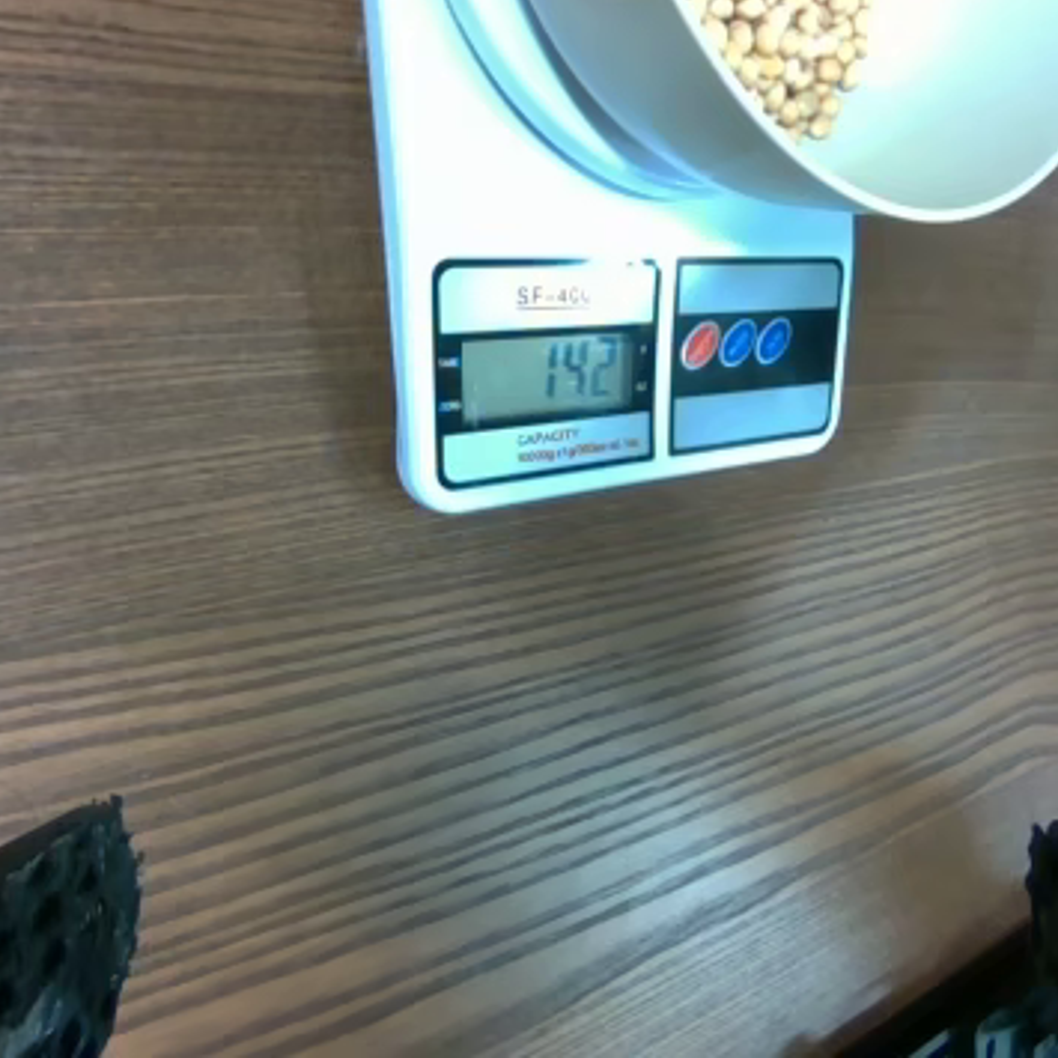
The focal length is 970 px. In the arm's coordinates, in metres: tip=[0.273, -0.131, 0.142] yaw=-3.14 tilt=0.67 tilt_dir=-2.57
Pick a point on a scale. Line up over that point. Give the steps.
Scale: pixel (621, 299)
Spot straight below the gripper: (224, 602)
Error right in the picture: about 0.097 m
Error up in the picture: about 0.076 m
Picture right, in the arm's axes = (cos(yaw), sin(yaw)) = (cos(-3.14), sin(-3.14)) = (-1.000, -0.002)
Picture up, in the arm's axes = (-sin(yaw), cos(yaw)) = (0.002, -1.000)
Move = error right * picture right + error up * picture up = 0.097 * (-1.000, -0.002) + 0.076 * (0.002, -1.000) = (-0.097, -0.076) m
New position = tip + move = (0.273, -0.131) + (-0.097, -0.076) = (0.176, -0.207) m
Distance to move = sqrt((-0.097)^2 + (-0.076)^2) = 0.123 m
Lined up before moving (within 0.02 m)? 0.123 >= 0.02, so no
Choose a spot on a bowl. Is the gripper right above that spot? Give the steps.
Bowl: pixel (973, 102)
Spot straight below the gripper: (224, 602)
Error right in the picture: about 0.167 m
Error up in the picture: about 0.126 m
Picture right, in the arm's axes = (cos(yaw), sin(yaw)) = (cos(-3.14), sin(-3.14)) = (-1.000, -0.002)
Picture up, in the arm's axes = (-sin(yaw), cos(yaw)) = (0.002, -1.000)
Move = error right * picture right + error up * picture up = 0.167 * (-1.000, -0.002) + 0.126 * (0.002, -1.000) = (-0.167, -0.126) m
New position = tip + move = (0.273, -0.131) + (-0.167, -0.126) = (0.106, -0.257) m
Distance to move = sqrt((-0.167)^2 + (-0.126)^2) = 0.209 m
Lined up (within 0.02 m)? 0.209 >= 0.02, so no
